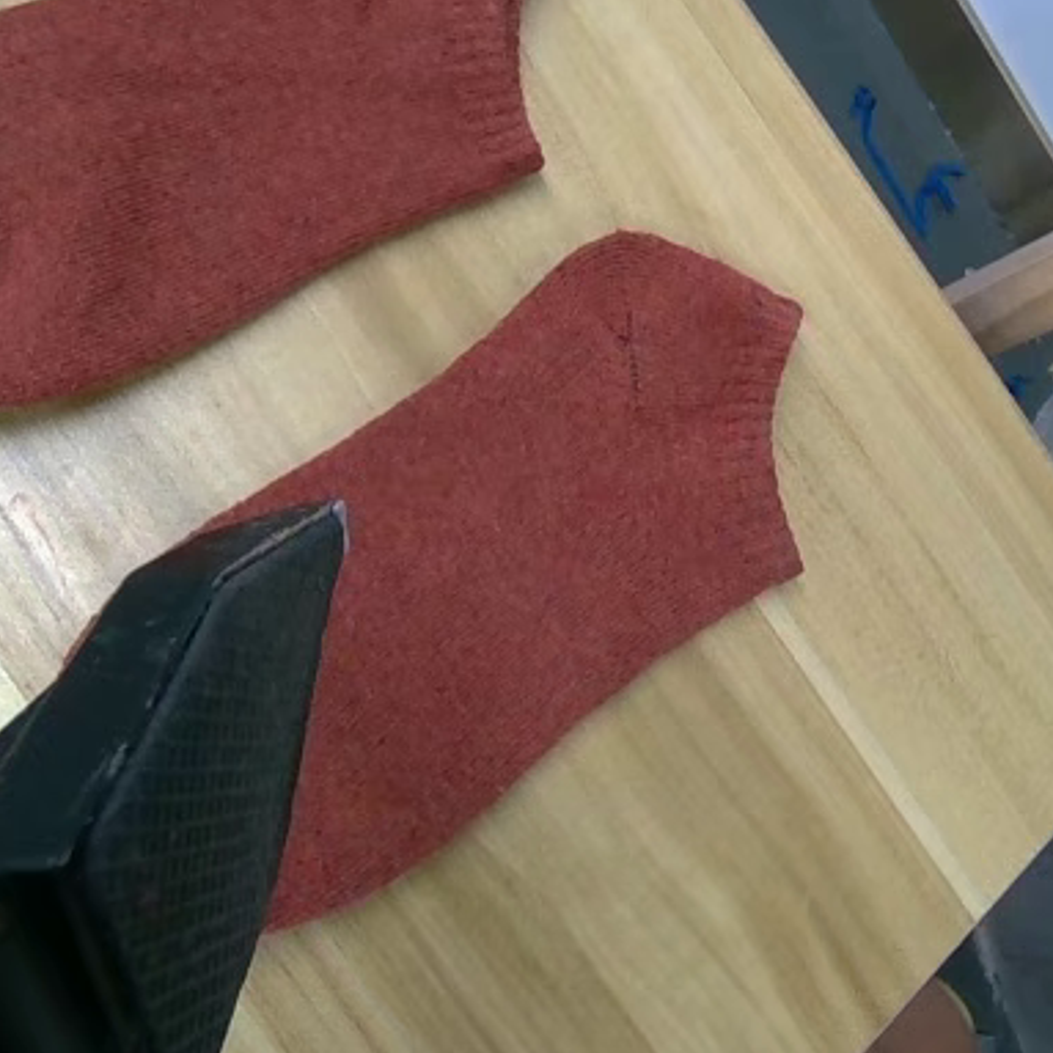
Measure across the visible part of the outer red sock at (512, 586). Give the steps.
Real size ≈ 7.5 cm
Endpoints: (386, 416), (599, 703)
Apparent size = √((599 − 386)² + (703 − 416)²) = 357 px
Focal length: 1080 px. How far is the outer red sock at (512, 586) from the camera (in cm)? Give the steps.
Distance = focal length × real size ÷ apparent size = 1080 × 7.5 ÷ 357 = 22.7 cm
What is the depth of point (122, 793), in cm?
6.0
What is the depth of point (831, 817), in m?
0.234
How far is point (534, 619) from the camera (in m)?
0.222
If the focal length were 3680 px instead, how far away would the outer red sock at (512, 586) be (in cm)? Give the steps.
Distance = focal length × real size ÷ apparent size = 3680 × 7.5 ÷ 357 = 77.3 cm
